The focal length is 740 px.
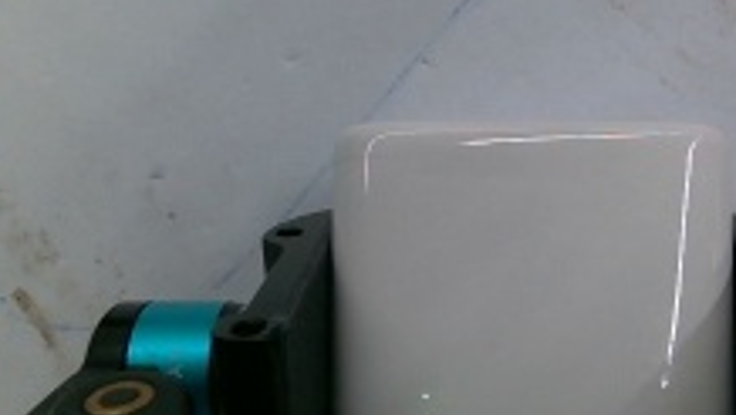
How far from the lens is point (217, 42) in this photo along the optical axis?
0.380ft

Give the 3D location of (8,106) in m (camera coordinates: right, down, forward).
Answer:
(-0.054, -0.015, 0.118)

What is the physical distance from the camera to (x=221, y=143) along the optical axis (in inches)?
4.48

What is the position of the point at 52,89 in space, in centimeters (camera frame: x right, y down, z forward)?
(-4.7, -1.7, 11.8)

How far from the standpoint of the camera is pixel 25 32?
0.393ft

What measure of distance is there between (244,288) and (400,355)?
1.48 inches

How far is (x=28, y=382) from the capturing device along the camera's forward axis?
11.2 cm

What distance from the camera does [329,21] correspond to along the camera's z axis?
11.4 centimetres

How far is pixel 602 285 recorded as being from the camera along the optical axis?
0.253ft

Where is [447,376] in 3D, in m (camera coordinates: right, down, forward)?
(0.009, 0.019, 0.079)

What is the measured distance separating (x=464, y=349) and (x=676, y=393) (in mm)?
24

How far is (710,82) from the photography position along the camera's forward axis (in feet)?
0.348

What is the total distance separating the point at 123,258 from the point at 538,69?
0.068m

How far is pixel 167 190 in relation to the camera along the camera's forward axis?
0.114 meters

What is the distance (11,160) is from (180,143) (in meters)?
0.026

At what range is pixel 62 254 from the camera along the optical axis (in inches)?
4.51

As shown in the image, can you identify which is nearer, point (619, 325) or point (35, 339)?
point (619, 325)

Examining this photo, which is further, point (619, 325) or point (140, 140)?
point (140, 140)
